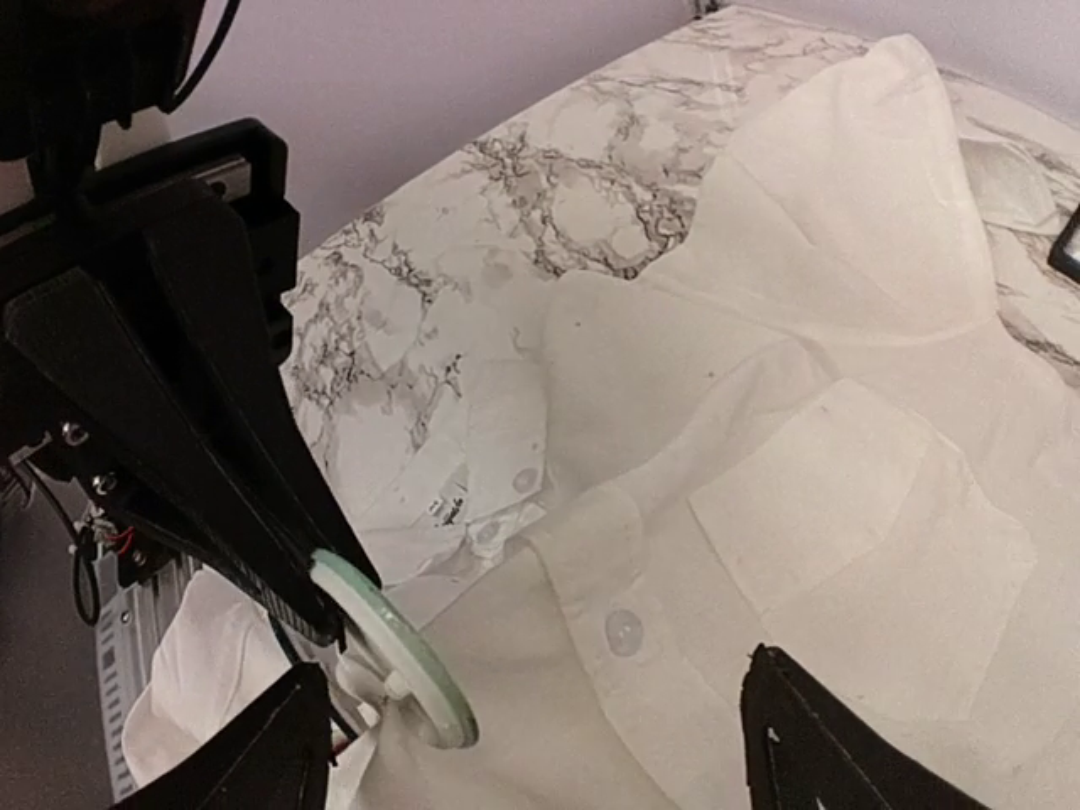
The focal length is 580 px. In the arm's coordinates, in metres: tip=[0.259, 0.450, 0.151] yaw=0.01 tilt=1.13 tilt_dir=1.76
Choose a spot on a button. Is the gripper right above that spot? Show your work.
Button: pixel (623, 633)
Where the gripper would land: (655, 733)
Error right in the image ≈ -0.010 m
Error up in the image ≈ 0.043 m
Image right, in the arm's axes = (cos(yaw), sin(yaw)) = (cos(0.01), sin(0.01)) = (1.000, 0.010)
Image up, in the arm's axes = (-sin(yaw), cos(yaw)) = (-0.010, 1.000)
Move = error right × image right + error up × image up = -0.010 × (1.000, 0.010) + 0.043 × (-0.010, 1.000) = (-0.010, 0.043) m
Goal = tip + move = (0.259, 0.450) + (-0.010, 0.043) = (0.249, 0.493) m
Distance to move = √((-0.010)² + 0.043²) = 0.044 m
Lined up (within 0.02 m)? 0.044 ≥ 0.02, so no
